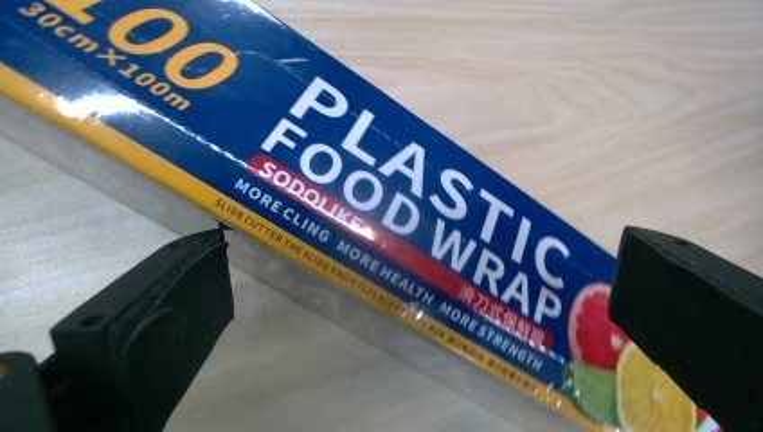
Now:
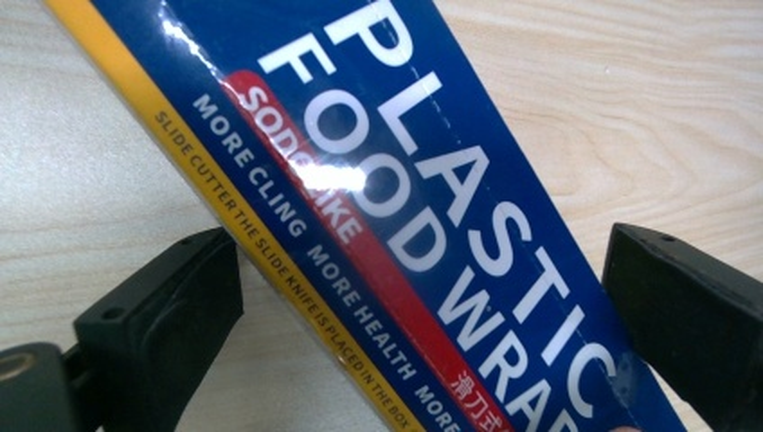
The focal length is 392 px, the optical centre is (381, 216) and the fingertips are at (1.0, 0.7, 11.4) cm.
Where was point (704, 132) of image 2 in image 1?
[635, 71]
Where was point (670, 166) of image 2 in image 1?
[616, 97]
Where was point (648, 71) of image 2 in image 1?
[580, 33]
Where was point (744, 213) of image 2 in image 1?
[686, 125]
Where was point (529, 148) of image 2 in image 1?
[508, 96]
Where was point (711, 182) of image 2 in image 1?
[653, 106]
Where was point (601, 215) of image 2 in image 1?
[576, 136]
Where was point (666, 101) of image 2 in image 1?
[600, 52]
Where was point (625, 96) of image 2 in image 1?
[568, 52]
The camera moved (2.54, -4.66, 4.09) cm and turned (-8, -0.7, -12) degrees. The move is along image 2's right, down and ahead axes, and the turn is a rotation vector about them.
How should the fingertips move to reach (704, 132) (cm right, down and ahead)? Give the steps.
Same point in image 1: (635, 71)
Lens distortion: small
Without the rotation = (635, 71) rotated by (8, 0.7, 12) degrees = (688, 66)
Disparity in y = 66 − 132 = -66 px
Pixels from centre = 66 − 216 = -150 px
Depth = (focal length × move down − pixels from centre × move ahead) / disparity = (392 × (-4.66) − (-150) × 4.09) / (-66) = (-1826.72 − (-613.5)) / (-66) = -1213.22 / (-66) = 18.4 cm
Right of the camera ≈ 15.3 cm
Down from the camera ≈ -4.0 cm
Offset = (right, down, depth) − fingertips = (15.3, -4.0, 18.4) − (1.0, 0.7, 11.4) = (14.3, -4.7, 7.0) cm
If I closed now, would that point be between the fingertips? no
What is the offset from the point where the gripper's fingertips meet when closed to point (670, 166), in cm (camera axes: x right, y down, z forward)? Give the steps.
Same point in image 1: (616, 97)
Lens distortion: small
Without the rotation = (616, 97) rotated by (8, 0.7, 12) degrees = (660, 90)
Disparity in y = 90 − 166 = -76 px
Pixels from centre = 90 − 216 = -126 px
Depth = (focal length × move down − pixels from centre × move ahead) / disparity = (392 × (-4.66) − (-126) × 4.09) / (-76) = (-1826.72 − (-515.34)) / (-76) = -1311.38 / (-76) = 17.3 cm
Right of the camera ≈ 12.9 cm
Down from the camera ≈ -2.2 cm
Offset = (right, down, depth) − fingertips = (12.9, -2.2, 17.3) − (1.0, 0.7, 11.4) = (11.9, -2.9, 5.9) cm
If I closed now, would that point be between the fingertips? no
